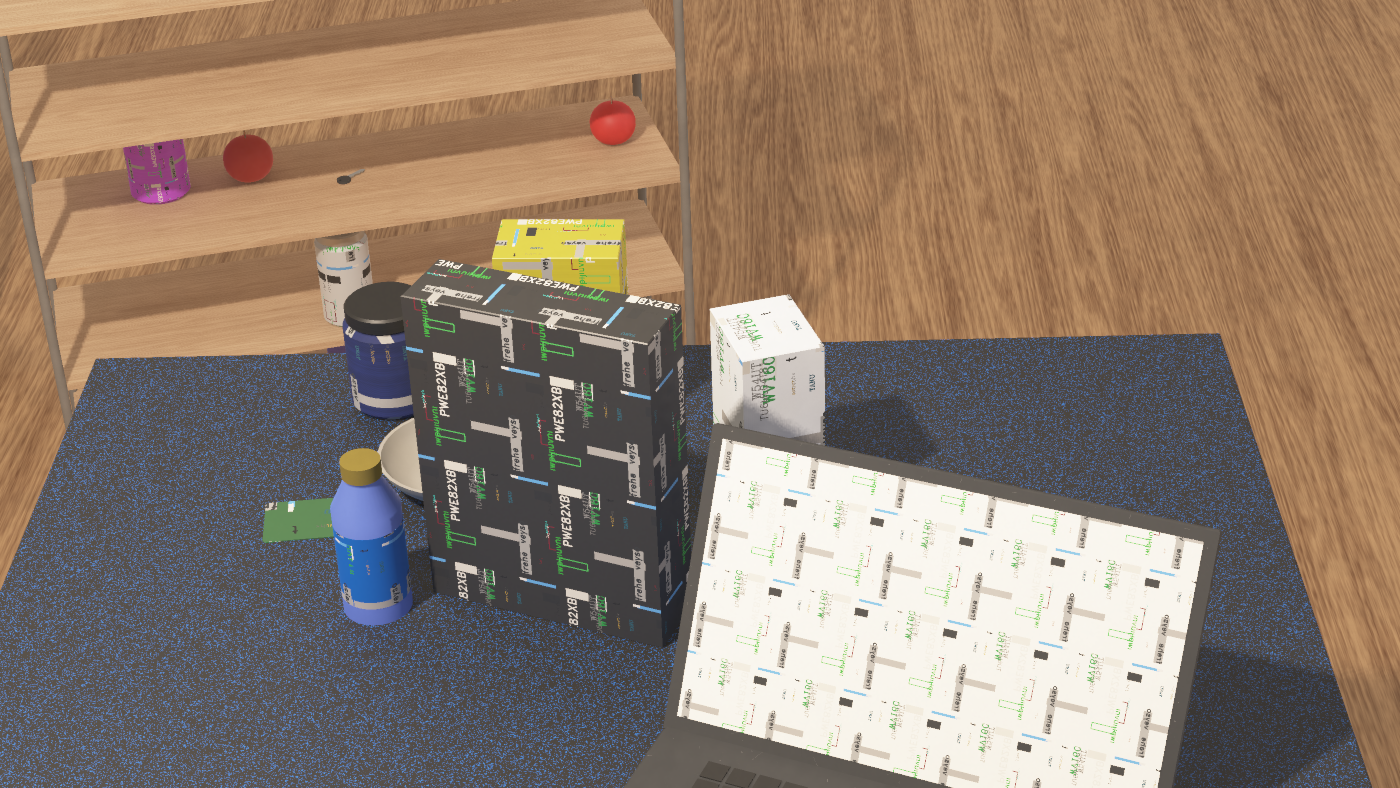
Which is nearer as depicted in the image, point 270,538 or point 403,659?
point 403,659

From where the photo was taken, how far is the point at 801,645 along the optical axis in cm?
165.4

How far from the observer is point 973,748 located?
5.293 ft

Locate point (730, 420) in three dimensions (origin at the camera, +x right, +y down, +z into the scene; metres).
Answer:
(0.024, 0.021, 1.889)

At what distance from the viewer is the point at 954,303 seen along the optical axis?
12.832ft

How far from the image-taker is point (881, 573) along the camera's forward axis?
5.350 ft

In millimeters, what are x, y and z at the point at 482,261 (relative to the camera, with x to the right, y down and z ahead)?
(-303, -184, 3378)

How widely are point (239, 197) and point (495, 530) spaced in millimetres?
1528

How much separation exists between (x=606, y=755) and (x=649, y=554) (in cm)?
15.0

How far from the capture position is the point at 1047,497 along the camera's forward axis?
158.7 centimetres

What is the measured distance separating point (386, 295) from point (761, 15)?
9.713 feet

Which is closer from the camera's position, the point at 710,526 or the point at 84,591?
the point at 710,526

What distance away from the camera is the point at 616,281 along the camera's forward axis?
194.6 centimetres

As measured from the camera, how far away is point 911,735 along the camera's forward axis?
1.629 m

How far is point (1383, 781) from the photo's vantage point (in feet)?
9.600

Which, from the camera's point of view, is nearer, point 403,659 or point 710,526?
point 710,526

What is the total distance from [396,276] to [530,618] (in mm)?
1590
